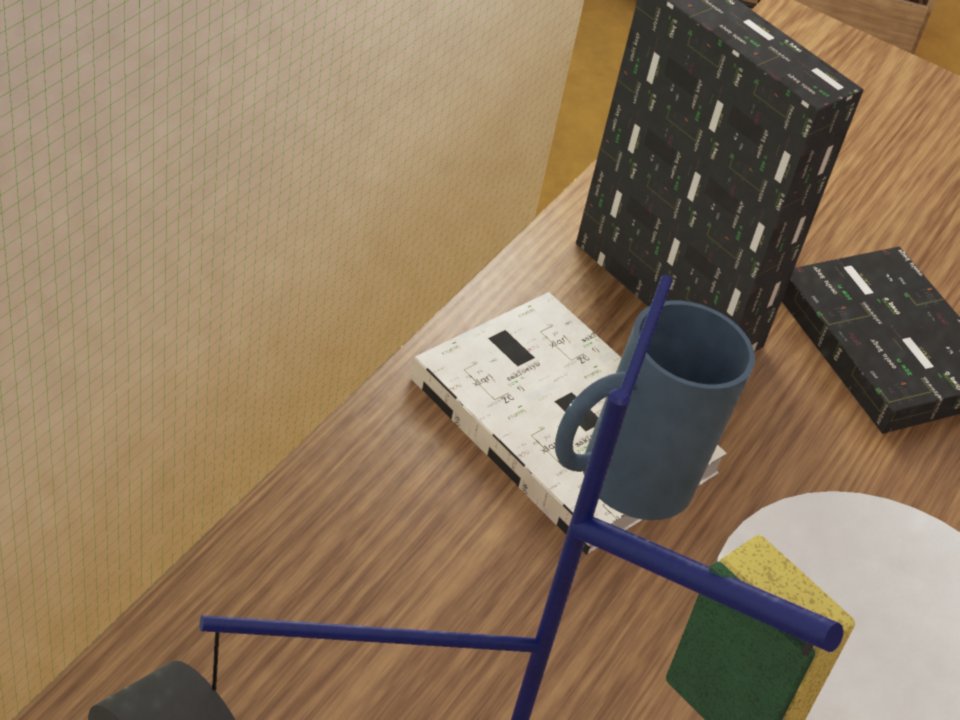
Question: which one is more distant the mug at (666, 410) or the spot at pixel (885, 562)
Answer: spot at pixel (885, 562)

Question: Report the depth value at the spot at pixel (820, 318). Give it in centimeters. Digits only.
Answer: 137.4

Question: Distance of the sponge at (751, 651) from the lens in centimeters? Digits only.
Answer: 72.1

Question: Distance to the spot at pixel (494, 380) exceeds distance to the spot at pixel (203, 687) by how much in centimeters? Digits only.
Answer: 43.8

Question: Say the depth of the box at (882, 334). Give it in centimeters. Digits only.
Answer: 137.1

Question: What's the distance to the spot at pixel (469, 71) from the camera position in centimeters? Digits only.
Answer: 175.5

